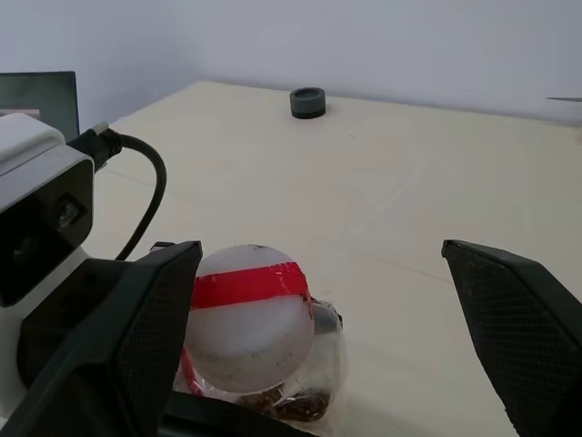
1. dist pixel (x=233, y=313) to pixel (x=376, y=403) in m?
Roughly 0.196 metres
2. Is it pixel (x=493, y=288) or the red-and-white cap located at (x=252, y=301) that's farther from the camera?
The red-and-white cap located at (x=252, y=301)
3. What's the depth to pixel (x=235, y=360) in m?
Roughly 0.098 metres
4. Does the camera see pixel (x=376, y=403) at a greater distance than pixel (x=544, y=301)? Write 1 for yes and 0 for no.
1
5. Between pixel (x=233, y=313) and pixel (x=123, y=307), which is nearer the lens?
Pixel (x=123, y=307)
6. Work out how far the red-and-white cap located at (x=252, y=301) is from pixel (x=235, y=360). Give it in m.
Roughly 0.016 metres
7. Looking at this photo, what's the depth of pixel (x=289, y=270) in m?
Roughly 0.110 metres
